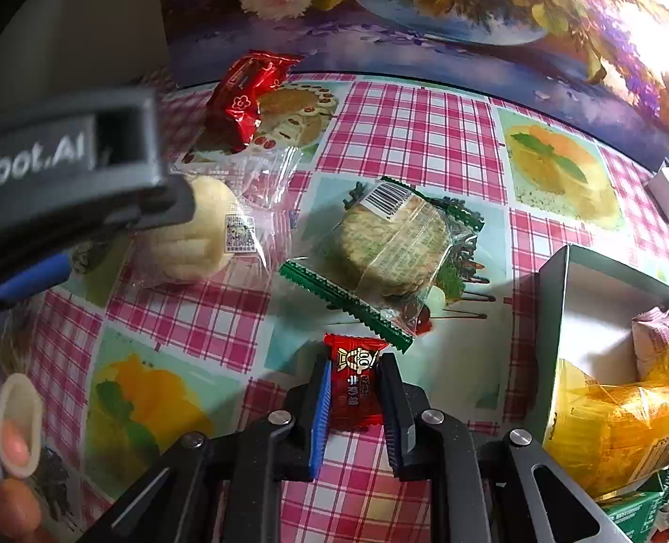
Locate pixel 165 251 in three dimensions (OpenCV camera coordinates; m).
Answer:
(-0.088, -0.011, 0.132)

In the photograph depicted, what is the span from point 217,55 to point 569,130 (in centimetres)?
37.3

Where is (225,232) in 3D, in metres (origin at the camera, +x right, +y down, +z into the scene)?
(-0.051, -0.019, 0.127)

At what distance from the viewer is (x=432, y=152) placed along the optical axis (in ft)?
0.574

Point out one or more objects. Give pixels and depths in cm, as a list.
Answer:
- round cracker pack [394, 247]: 12.7 cm
- open box [552, 313]: 10.4 cm
- red packet [248, 92]: 16.8 cm

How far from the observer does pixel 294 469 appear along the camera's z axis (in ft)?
0.200

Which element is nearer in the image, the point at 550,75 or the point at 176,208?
the point at 176,208

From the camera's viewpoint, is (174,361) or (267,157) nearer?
(174,361)

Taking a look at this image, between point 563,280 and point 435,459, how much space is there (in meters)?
0.097

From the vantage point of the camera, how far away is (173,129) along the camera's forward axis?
229mm

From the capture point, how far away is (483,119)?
7.46 inches

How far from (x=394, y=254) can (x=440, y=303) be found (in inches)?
1.40

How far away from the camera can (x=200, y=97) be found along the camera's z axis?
0.822 ft

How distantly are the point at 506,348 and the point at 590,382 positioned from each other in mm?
51

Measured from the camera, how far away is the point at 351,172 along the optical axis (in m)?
0.173

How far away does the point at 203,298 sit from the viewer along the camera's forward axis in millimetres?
149

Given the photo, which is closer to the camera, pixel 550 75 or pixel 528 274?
pixel 528 274

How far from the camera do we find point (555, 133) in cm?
18.2
